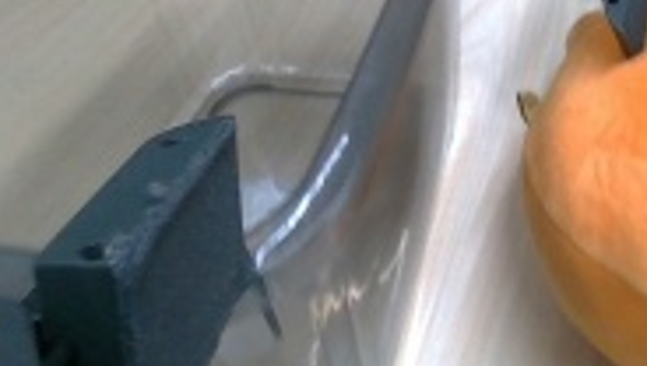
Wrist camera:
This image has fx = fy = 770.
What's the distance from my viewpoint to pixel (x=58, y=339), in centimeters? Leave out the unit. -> 7.3
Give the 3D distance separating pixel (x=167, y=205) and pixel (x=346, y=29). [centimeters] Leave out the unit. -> 29.5
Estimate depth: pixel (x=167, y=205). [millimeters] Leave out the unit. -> 81
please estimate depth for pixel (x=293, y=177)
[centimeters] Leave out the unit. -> 33.3
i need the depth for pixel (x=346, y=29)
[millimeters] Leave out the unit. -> 364
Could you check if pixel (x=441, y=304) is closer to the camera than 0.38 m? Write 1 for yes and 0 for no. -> 1
